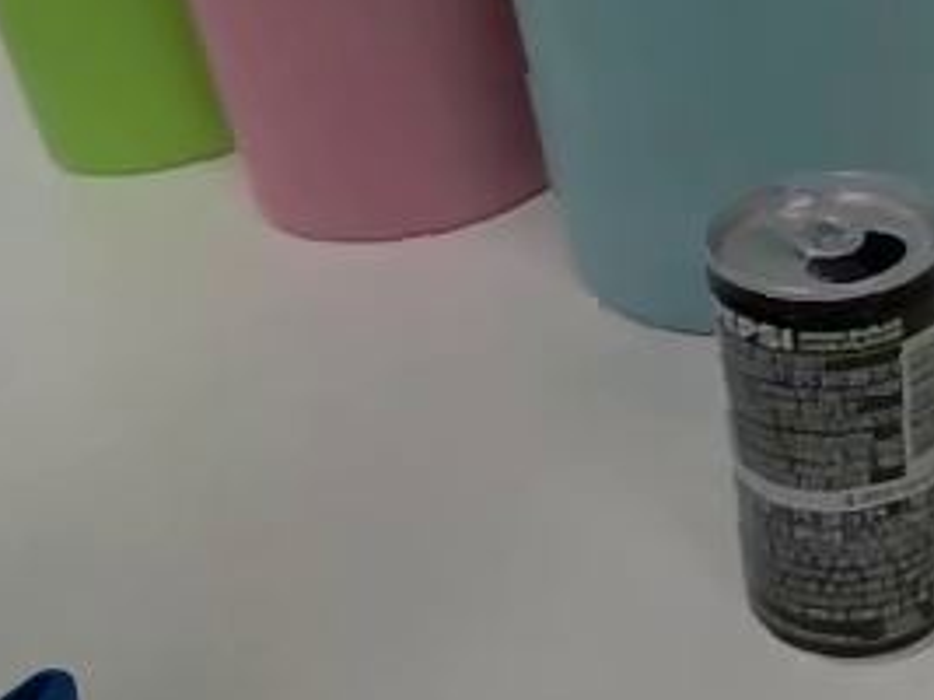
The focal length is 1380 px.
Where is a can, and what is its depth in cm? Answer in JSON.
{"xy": [841, 411], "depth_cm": 28.7}
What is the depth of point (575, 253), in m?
0.497
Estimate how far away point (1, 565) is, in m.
0.413
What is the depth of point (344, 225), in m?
0.551
